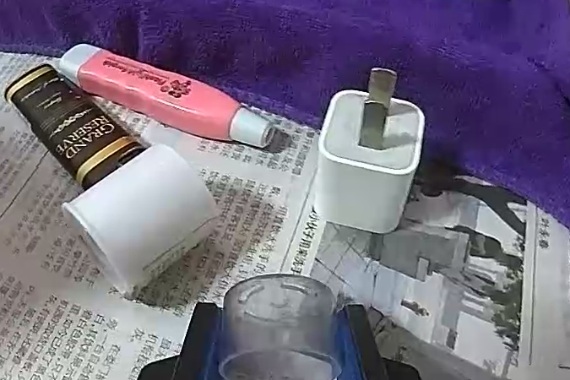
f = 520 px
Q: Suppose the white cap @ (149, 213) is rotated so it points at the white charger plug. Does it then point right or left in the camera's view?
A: Right
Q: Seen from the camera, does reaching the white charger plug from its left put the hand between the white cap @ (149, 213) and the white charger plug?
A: Yes
